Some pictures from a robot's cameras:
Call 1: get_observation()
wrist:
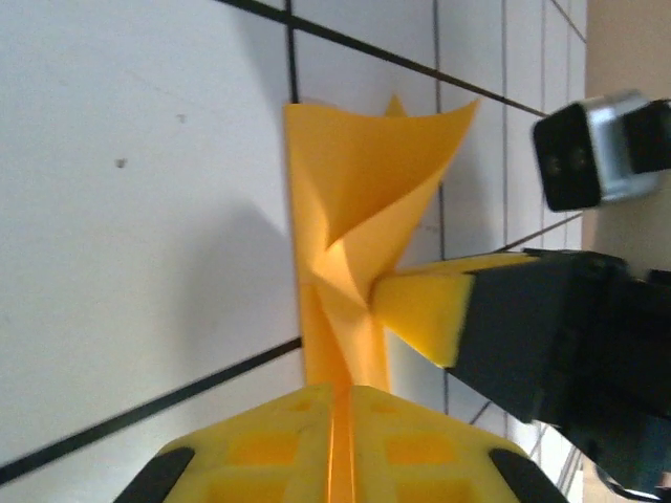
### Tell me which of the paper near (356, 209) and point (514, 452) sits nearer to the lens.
Looks like point (514, 452).

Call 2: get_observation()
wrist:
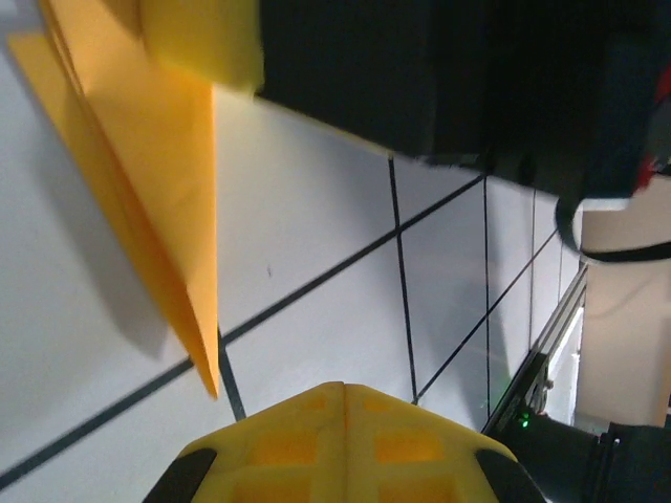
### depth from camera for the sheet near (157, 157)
About 10.2 cm.

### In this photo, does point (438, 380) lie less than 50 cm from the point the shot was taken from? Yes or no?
Yes.

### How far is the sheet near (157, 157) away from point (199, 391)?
Close to 6.8 cm.

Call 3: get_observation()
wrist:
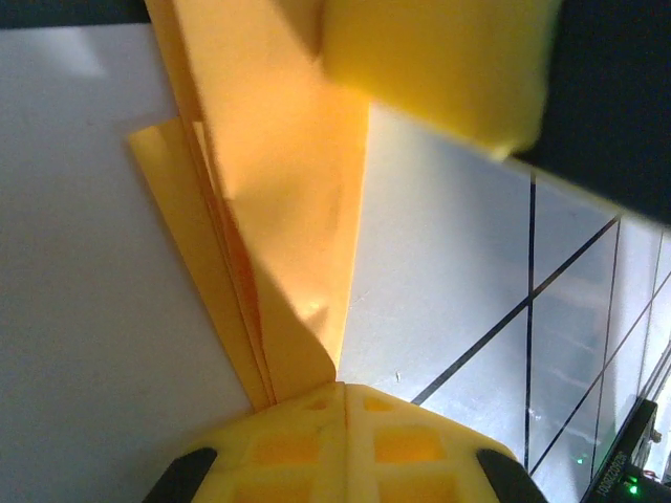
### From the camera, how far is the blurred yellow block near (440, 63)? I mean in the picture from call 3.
About 5.2 cm from the camera.

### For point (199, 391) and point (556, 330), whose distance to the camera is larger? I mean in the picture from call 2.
Point (556, 330) is deeper.

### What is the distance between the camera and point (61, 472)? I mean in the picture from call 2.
Somewhere near 9.6 cm.

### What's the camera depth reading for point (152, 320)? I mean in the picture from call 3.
I'd say 6.4 cm.

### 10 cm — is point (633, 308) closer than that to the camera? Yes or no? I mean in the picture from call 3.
No.

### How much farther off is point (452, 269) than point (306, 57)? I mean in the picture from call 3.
I'd say 4.8 cm.

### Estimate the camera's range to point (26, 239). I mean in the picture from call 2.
8.5 cm, roughly.

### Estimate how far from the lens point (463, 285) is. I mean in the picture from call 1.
Point (463, 285) sits about 13.8 cm away.

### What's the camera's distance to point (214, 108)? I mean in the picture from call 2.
It's 11.3 cm away.

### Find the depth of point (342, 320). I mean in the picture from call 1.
About 14.7 cm.

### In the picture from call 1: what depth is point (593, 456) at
Roughly 13.2 cm from the viewpoint.

